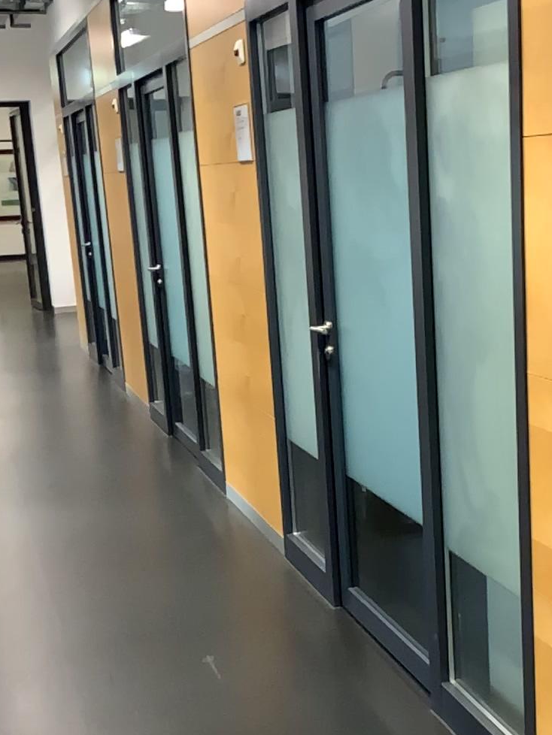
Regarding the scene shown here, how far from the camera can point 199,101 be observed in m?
5.04

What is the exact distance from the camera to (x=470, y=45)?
9.77 feet

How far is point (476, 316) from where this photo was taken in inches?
115

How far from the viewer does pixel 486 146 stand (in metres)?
2.93

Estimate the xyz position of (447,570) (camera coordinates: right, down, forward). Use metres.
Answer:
(0.56, 0.66, 3.85)

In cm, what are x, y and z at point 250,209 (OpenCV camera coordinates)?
(-10, -62, 478)

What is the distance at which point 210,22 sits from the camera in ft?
15.9

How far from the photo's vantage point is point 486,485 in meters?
2.98

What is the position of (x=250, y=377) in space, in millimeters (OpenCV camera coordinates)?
(-105, 45, 5029)

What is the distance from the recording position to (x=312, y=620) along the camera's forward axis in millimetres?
4048

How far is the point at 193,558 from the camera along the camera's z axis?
473 centimetres

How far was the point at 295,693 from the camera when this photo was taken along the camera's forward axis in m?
3.50
